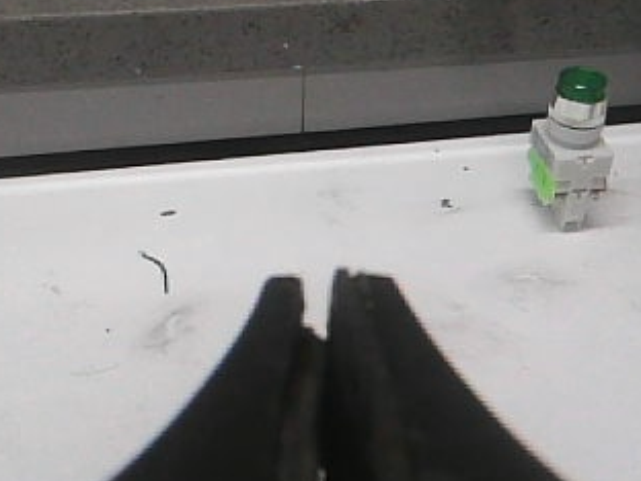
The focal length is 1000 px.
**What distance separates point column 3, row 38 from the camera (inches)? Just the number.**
19.4

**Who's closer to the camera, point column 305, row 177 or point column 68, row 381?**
point column 68, row 381

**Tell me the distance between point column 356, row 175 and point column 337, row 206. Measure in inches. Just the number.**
1.2

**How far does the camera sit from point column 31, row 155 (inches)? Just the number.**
21.7

